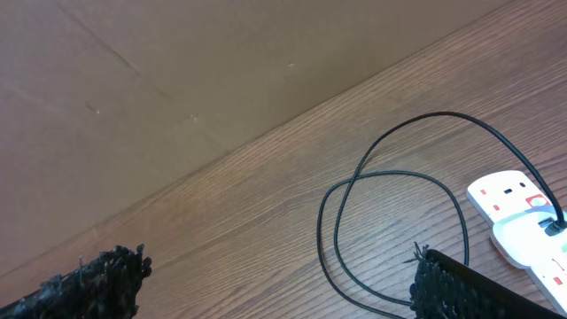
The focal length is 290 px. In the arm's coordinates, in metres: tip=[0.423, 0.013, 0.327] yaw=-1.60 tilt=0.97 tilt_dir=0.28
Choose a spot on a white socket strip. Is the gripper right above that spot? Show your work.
White socket strip: at (510, 203)
Where the gripper would land: (386, 297)
Offset right in the image ≈ 0.156 m
Offset up in the image ≈ 0.097 m
Image right, in the arm's axes = (cos(yaw), sin(yaw)) = (cos(-1.60), sin(-1.60)) = (-0.029, -1.000)
Image up, in the arm's axes = (-sin(yaw), cos(yaw)) = (1.000, -0.029)
Move = offset right × image right + offset up × image up = 0.156 × (-0.029, -1.000) + 0.097 × (1.000, -0.029) = (0.092, -0.159) m
Target = tip + move = (0.423, 0.013) + (0.092, -0.159) = (0.515, -0.146) m
Length of the move = √(0.092² + (-0.159)²) = 0.184 m
Lined up (within 0.02 m)? 0.184 ≥ 0.02, so no
